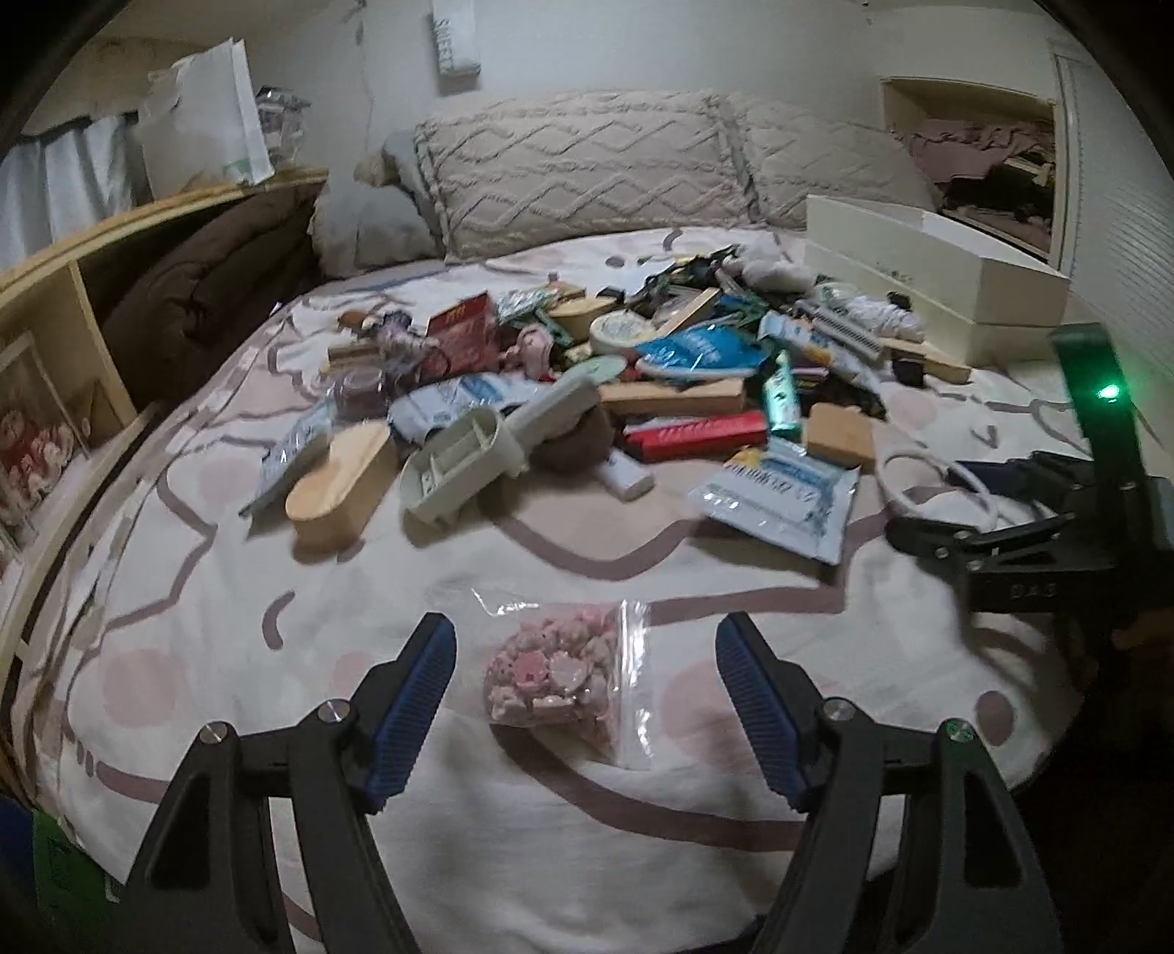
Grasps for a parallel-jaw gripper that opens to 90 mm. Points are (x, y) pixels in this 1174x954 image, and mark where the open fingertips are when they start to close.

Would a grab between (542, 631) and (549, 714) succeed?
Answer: No

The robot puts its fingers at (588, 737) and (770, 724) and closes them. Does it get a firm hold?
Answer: No

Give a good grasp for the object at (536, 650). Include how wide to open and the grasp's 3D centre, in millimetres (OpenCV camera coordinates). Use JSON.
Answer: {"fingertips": [[491, 611], [648, 761]], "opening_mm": 77, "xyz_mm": [-7, 57, 137]}

